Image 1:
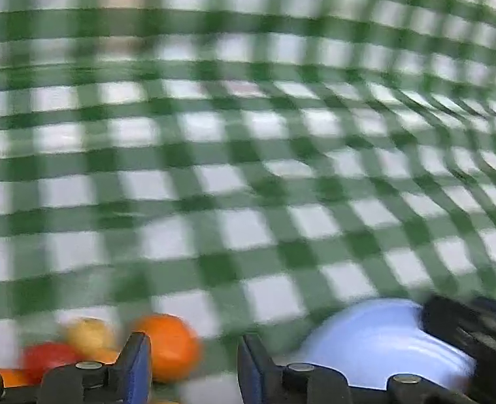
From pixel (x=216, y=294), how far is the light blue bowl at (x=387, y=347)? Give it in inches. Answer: 4.8
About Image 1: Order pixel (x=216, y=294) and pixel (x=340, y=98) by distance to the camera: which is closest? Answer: pixel (x=216, y=294)
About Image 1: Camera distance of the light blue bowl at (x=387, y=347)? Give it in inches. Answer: 12.1
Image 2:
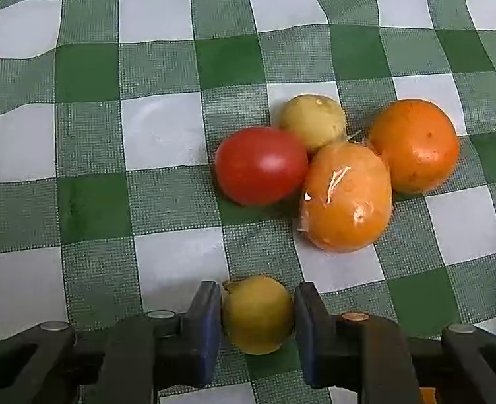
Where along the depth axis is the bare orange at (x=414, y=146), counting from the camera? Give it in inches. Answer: 7.0
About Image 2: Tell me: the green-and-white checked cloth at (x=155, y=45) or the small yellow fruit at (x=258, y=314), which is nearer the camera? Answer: small yellow fruit
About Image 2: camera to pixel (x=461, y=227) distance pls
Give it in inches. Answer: 7.7
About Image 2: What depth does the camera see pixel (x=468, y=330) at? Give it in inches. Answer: 3.6
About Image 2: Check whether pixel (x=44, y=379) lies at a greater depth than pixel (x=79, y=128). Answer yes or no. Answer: No.
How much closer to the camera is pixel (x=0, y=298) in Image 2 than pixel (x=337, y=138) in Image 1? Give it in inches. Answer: 12.0
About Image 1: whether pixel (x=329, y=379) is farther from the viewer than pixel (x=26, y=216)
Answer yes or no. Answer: No.
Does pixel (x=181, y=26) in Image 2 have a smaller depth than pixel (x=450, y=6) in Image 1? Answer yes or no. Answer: Yes.
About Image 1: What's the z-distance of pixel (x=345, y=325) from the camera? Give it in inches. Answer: 11.5
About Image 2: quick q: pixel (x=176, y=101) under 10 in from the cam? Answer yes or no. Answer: Yes.
